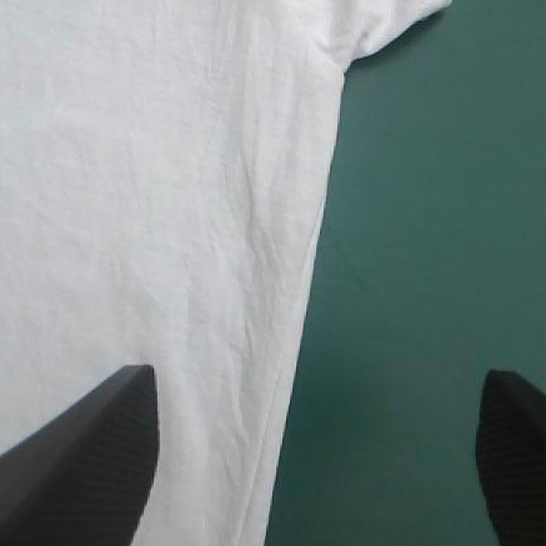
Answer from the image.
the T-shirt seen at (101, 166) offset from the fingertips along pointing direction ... 154 mm
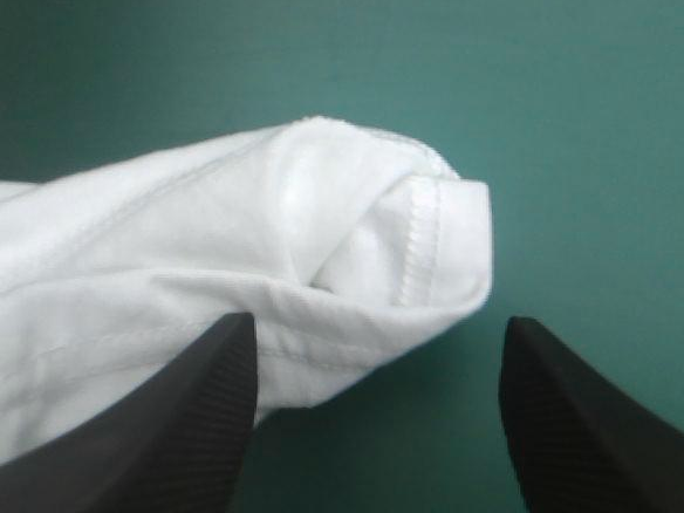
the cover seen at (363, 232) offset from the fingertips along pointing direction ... 18 mm
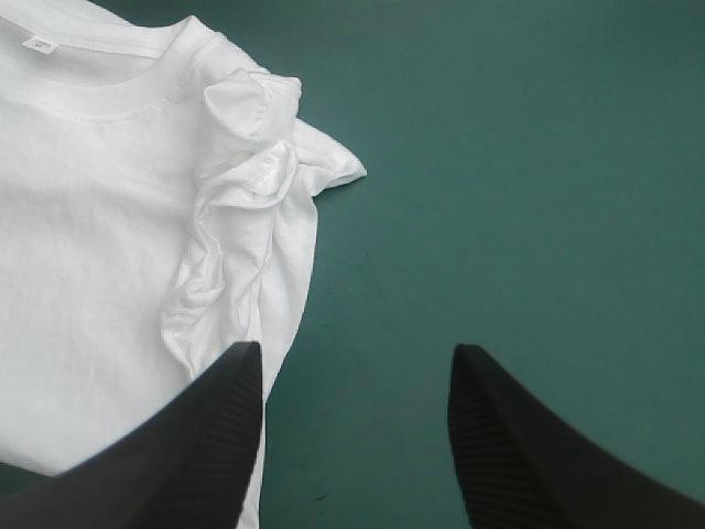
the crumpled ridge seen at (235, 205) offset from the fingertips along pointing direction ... 203 mm
